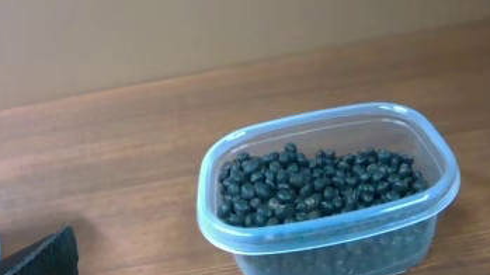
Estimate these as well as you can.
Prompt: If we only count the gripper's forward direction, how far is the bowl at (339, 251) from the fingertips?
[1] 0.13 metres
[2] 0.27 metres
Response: 1

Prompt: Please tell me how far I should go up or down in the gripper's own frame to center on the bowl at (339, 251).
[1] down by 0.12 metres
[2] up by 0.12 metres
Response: 1

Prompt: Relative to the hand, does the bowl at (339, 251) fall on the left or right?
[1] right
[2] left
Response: 1

